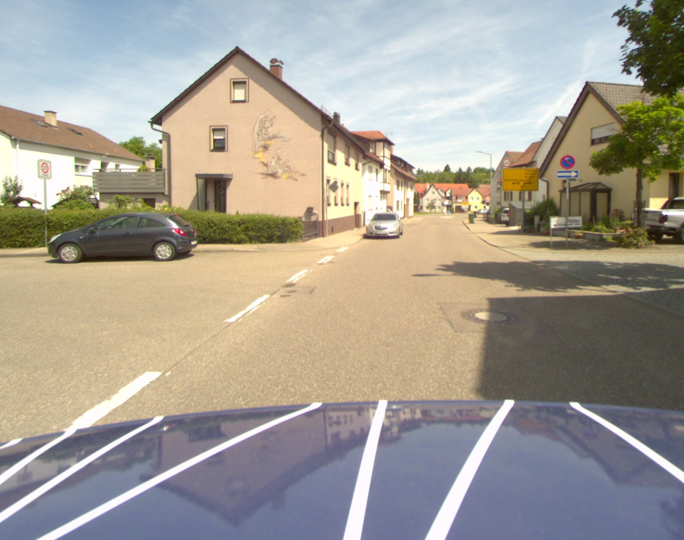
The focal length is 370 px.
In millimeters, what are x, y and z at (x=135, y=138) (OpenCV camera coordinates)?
(-29957, -19555, 56467)

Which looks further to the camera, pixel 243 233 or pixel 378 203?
pixel 378 203

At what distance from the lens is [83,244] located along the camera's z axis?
460 inches

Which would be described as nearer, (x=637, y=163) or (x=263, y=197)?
(x=637, y=163)

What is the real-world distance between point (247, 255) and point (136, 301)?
21.6 feet

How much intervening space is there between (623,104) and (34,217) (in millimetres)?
22089

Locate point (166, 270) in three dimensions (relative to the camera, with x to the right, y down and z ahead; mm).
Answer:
(-4720, -56, 11002)

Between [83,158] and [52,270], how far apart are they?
71.7 feet

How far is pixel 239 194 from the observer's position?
768 inches

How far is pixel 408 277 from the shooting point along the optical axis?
8219 mm

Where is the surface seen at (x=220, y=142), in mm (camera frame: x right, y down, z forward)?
(-6260, -6712, 19634)

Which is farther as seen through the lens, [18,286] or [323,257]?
[323,257]

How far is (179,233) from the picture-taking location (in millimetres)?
11984

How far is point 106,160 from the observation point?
3096 cm

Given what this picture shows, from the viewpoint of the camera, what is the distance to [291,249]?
15.2m

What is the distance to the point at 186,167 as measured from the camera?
19.9m

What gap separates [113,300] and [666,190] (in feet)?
68.5

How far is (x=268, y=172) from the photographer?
19043 millimetres

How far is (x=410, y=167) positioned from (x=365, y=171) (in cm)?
2536

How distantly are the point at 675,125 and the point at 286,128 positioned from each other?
53.4 feet

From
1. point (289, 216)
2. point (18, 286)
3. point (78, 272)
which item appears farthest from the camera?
point (289, 216)

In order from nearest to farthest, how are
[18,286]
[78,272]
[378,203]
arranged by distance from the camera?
[18,286] → [78,272] → [378,203]

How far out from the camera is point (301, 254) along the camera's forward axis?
14.2 metres
